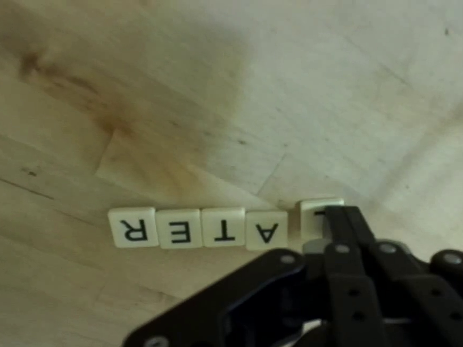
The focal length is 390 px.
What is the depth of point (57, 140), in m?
0.145
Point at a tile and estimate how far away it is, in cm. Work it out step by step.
Position in the image: (132, 220)
Opposite edges: (110, 228), (155, 226)
Span in the image = √((155 − 110)² + (228 − 226)²) = 45 px
True span ≈ 1.8 cm
Depth = focal length × true span ÷ span in the image = 390 × 1.8 ÷ 45 = 15.6 cm
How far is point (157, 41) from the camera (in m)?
0.130
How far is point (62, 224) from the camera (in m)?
0.165
